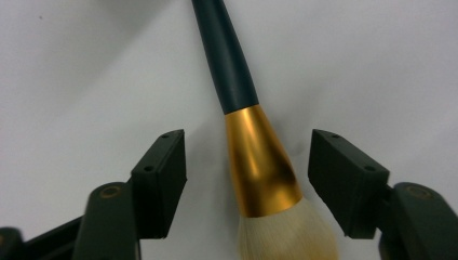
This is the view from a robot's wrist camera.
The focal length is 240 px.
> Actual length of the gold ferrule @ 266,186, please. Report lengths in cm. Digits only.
4.0
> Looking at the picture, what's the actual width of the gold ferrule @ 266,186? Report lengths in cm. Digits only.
2.2
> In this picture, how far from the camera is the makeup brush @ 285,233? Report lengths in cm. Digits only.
8.5
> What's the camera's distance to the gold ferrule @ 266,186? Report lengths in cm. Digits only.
8.6
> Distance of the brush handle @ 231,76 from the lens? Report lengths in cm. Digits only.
8.7
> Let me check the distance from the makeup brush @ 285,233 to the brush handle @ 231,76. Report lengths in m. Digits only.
0.061
